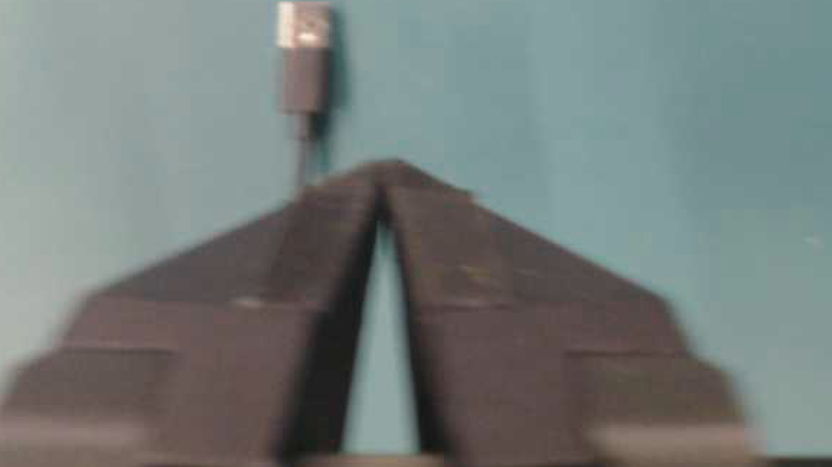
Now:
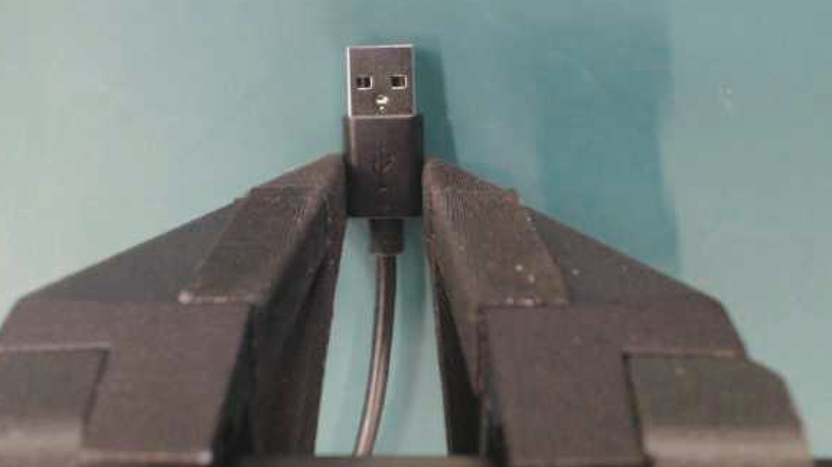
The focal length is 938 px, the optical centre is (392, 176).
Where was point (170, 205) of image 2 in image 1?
[152, 105]
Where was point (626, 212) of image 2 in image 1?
[439, 105]
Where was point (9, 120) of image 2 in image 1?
[55, 52]
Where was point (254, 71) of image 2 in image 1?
[209, 20]
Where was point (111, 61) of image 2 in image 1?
[122, 15]
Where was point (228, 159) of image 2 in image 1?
[190, 74]
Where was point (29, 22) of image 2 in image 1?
out of view
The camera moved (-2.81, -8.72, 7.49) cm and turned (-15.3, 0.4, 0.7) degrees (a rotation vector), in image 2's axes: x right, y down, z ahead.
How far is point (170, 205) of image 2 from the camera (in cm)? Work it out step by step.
Same point in image 1: (152, 105)
Lens distortion: small
Without the rotation = (152, 105) rotated by (15.3, -0.4, -0.7) degrees = (128, -156)
Disparity in y = -156 − 205 = -361 px
Pixels from centre = -156 − 176 = -332 px
Depth = (focal length × move down − pixels from centre × move ahead) ÷ disparity = (938 × (-8.72) − (-332) × 7.49) ÷ (-361) = (-8179.36 − (-2486.68)) ÷ (-361) = -5692.68 ÷ (-361) = 15.8 cm
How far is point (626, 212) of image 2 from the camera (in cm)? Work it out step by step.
Same point in image 1: (439, 105)
Lens distortion: small
Without the rotation = (439, 105) rotated by (15.3, -0.4, -0.7) degrees = (432, -159)
Disparity in y = -159 − 212 = -371 px
Pixels from centre = -159 − 176 = -335 px
Depth = (focal length × move down − pixels from centre × move ahead) ÷ disparity = (938 × (-8.72) − (-335) × 7.49) ÷ (-371) = (-8179.36 − (-2509.15)) ÷ (-371) = -5670.21 ÷ (-371) = 15.3 cm
